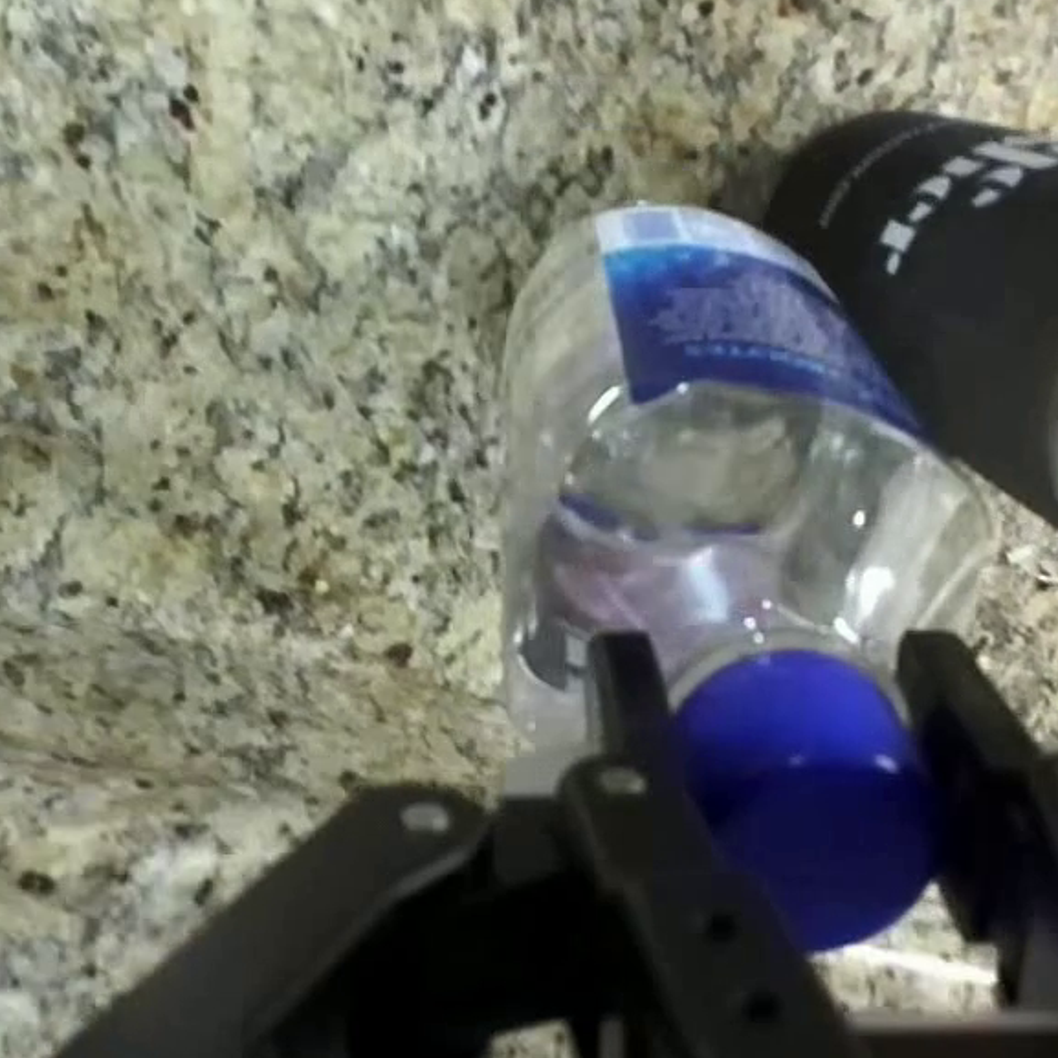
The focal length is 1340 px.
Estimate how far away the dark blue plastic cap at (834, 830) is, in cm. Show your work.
Real span ≈ 3.3 cm
Edges: (748, 659), (883, 928)
Span in the image = √((883 − 748)² + (928 − 659)²) = 301 px
Depth = focal length × real span ÷ span in the image = 1340 × 3.3 ÷ 301 = 14.7 cm
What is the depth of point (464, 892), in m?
0.116
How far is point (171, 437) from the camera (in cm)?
36.8
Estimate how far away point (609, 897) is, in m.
0.103
